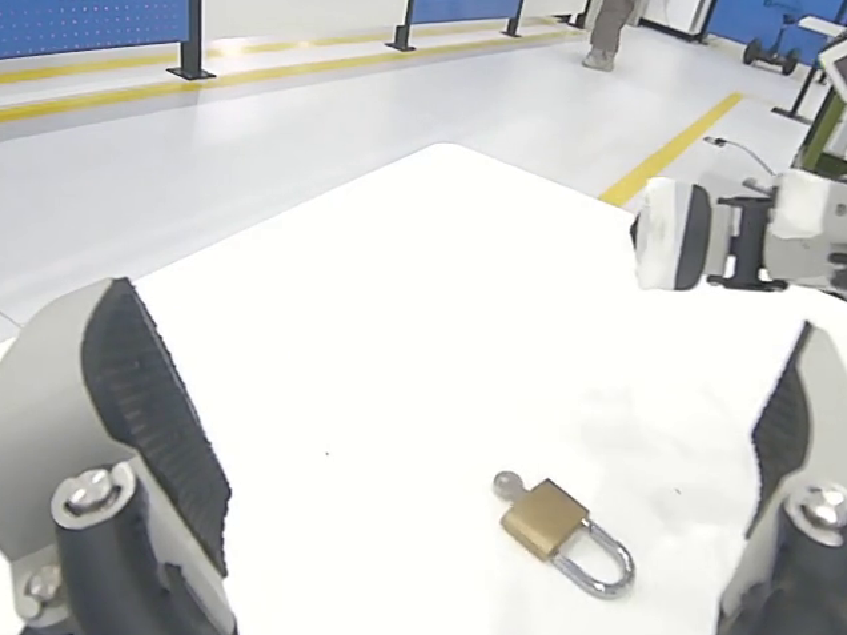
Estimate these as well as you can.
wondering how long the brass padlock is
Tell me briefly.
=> Probably 95 mm.
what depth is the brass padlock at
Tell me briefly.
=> Roughly 356 mm from the viewpoint.
